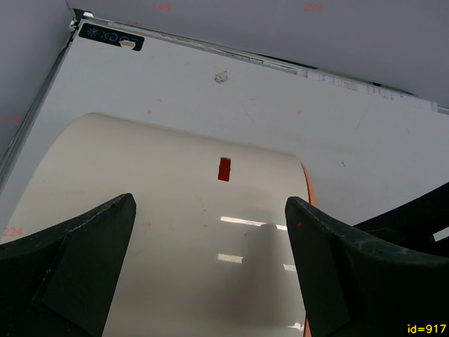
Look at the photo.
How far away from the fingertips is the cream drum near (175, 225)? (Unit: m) 0.024 meters
